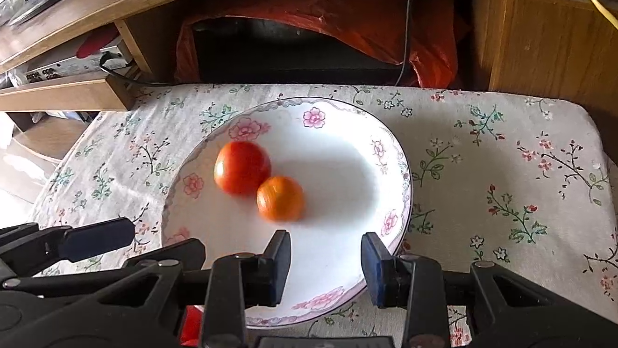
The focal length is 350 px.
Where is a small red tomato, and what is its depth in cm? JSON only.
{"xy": [241, 166], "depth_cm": 24.9}
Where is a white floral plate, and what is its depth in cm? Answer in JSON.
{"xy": [350, 168], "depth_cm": 26.1}
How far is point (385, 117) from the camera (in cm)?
29.6
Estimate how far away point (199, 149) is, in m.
0.279
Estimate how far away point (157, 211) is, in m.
0.289
